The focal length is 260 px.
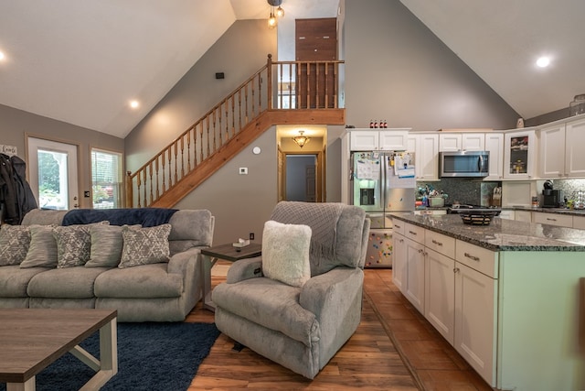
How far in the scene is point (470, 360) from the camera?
64.8 inches

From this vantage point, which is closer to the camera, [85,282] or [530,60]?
[85,282]

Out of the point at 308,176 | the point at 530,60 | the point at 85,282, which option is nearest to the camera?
the point at 85,282

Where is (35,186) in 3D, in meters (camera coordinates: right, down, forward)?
(-3.74, -0.13, 3.78)

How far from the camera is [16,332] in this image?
1.41 m

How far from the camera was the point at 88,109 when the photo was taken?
4379 millimetres

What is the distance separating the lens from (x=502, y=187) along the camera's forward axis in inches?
171

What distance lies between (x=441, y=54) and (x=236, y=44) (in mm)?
4040

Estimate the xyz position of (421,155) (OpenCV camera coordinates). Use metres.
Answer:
(2.11, -0.66, 4.25)

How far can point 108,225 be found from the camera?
8.45 ft

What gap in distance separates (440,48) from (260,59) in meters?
3.46

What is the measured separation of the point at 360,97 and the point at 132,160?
4.98 m

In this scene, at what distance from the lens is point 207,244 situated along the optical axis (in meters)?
2.81

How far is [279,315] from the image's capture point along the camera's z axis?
1621 mm

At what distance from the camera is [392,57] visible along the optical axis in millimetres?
4652

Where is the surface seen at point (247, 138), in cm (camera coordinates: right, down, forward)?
(-80, -100, 459)

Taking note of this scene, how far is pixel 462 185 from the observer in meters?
4.53

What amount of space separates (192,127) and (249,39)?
7.88 ft

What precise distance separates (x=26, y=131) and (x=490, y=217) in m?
5.66

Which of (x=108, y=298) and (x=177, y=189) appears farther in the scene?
(x=177, y=189)

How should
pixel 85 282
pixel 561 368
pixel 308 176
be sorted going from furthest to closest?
1. pixel 308 176
2. pixel 85 282
3. pixel 561 368

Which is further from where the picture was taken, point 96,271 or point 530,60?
point 530,60

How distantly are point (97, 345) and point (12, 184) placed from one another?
265 cm
